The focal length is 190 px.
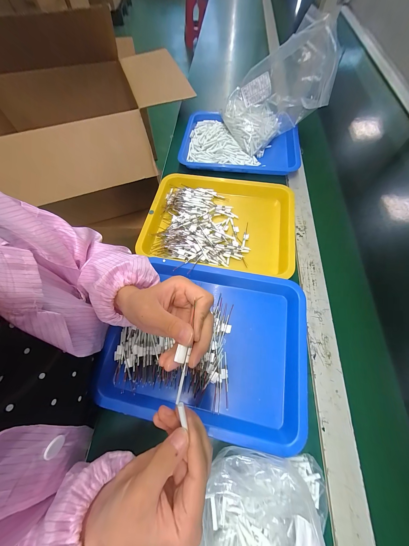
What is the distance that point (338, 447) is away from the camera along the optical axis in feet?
0.946

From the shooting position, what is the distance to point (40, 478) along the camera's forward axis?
0.193 metres

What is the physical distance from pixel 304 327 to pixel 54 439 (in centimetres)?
38.0

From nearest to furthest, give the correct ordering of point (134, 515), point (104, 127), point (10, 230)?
point (134, 515), point (10, 230), point (104, 127)

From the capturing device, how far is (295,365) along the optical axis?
0.332 metres

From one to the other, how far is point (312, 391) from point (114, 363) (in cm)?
33.3

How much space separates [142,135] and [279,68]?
422 millimetres

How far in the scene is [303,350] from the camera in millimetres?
341

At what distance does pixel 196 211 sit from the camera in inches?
18.18

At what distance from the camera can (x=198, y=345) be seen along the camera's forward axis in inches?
6.88

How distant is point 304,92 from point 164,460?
2.558ft

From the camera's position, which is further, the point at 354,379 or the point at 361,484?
the point at 354,379

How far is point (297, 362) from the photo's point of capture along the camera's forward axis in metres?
0.334

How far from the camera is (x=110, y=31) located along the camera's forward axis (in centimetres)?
67.8

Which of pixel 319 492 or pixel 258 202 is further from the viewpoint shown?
pixel 258 202

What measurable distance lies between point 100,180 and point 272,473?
2.733 feet

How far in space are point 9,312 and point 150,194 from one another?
0.779 m

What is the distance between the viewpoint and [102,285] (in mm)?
237

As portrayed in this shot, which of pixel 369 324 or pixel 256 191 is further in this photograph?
pixel 369 324

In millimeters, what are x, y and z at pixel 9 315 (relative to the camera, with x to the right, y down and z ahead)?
(-185, 40, 183)

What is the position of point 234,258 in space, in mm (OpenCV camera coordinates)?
(66, -31, 419)

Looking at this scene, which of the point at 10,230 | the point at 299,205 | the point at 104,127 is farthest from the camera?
the point at 104,127

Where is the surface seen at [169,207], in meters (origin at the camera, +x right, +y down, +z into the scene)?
(-0.087, -0.162, 0.476)
